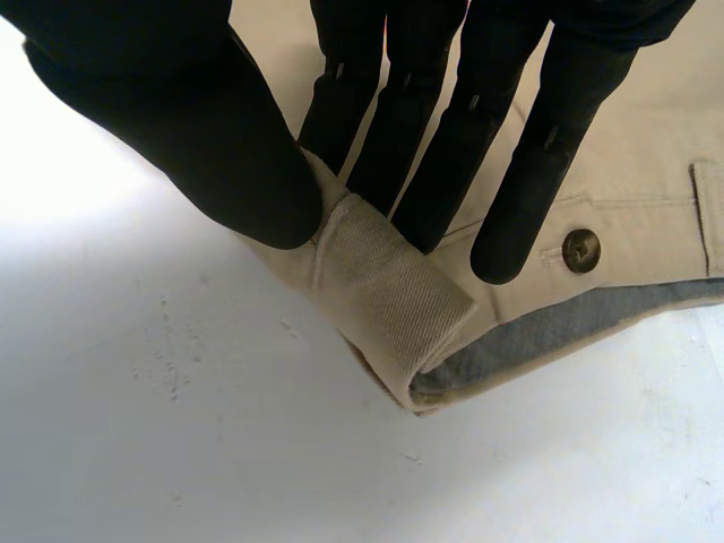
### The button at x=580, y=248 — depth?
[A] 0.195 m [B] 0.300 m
A

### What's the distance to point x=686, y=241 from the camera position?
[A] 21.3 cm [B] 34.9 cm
A

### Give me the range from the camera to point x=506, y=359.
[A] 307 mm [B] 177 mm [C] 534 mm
B

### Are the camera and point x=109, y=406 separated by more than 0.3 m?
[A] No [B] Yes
A

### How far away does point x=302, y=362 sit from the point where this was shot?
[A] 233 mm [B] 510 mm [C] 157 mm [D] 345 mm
C

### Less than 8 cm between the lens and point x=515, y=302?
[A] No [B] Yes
A

